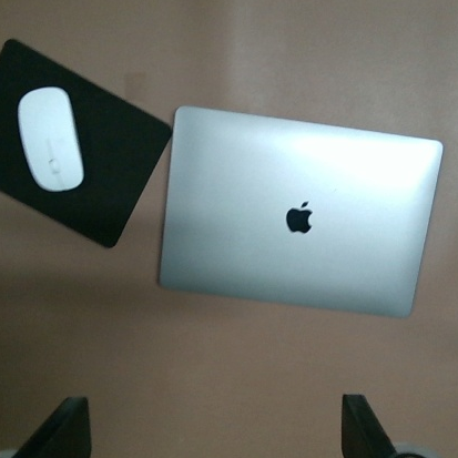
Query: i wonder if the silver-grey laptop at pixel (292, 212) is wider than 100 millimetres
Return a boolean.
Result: true
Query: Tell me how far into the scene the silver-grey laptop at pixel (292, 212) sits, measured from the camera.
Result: 494 millimetres.
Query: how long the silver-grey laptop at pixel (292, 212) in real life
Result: 301 millimetres, roughly.
